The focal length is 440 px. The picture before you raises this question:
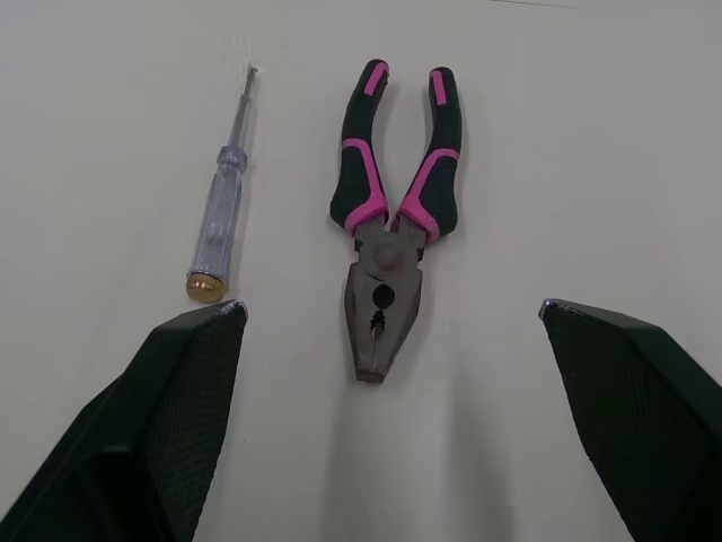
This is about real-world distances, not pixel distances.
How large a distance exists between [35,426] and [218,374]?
9.8 centimetres

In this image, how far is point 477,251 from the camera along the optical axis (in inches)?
6.81

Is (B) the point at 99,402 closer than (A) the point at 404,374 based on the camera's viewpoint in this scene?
Yes

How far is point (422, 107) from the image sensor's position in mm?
211

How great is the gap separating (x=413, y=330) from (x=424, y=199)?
0.163 ft

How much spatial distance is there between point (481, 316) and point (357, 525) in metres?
0.080

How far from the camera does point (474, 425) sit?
142mm

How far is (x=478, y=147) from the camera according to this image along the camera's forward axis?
0.200 meters

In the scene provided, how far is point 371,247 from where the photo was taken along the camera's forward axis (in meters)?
0.159

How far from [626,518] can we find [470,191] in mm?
138

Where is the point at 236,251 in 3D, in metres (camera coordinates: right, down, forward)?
(-0.049, -0.010, 0.171)

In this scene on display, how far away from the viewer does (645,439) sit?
0.221 feet

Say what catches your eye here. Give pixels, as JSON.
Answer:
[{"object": "clear-handled tester screwdriver", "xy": [220, 216]}]

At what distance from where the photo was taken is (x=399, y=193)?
0.186 m

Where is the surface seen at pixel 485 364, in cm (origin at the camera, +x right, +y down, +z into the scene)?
(4.3, 3.0, 15.1)

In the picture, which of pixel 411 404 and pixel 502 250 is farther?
pixel 502 250

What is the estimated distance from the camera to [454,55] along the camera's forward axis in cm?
23.1

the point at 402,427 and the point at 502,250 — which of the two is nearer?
the point at 402,427
